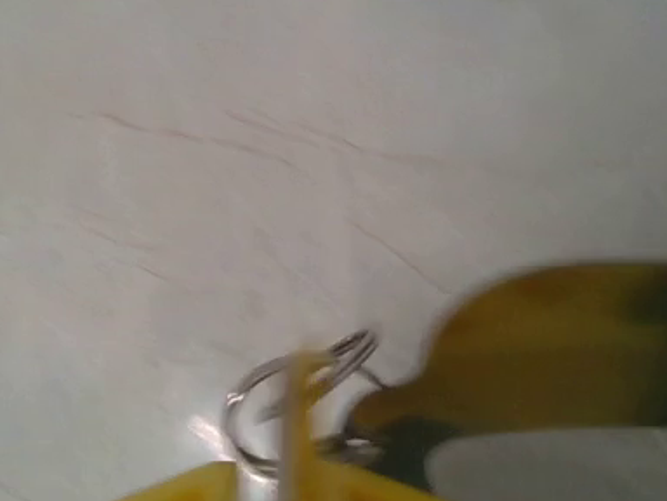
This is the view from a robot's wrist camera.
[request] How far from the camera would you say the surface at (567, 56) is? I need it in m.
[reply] 0.127
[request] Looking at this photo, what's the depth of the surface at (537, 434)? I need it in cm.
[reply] 13.3
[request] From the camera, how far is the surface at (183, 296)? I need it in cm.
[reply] 17.1
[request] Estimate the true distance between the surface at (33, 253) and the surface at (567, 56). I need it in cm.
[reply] 15.3
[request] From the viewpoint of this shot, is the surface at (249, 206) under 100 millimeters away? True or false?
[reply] false
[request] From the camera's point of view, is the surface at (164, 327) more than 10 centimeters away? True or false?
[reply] true
